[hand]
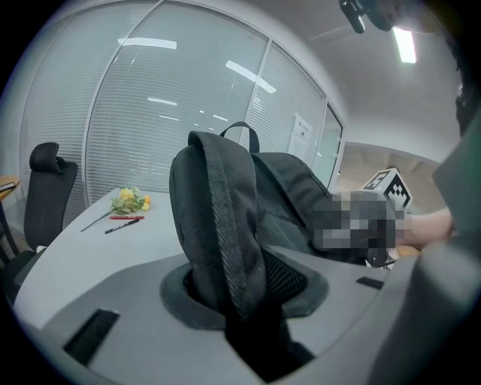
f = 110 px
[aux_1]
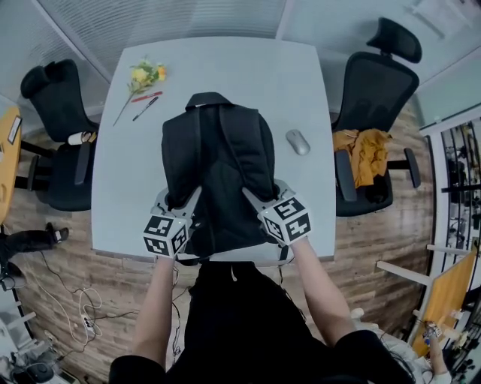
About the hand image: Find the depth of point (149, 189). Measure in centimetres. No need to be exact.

I'd say 62 centimeters.

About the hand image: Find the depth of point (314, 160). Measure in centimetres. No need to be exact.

Estimated at 132 centimeters.

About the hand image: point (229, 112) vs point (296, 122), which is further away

Point (296, 122), by depth.

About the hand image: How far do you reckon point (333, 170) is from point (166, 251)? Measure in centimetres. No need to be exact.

Close to 257 centimeters.

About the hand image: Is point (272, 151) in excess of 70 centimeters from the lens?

yes

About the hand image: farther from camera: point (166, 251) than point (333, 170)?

no

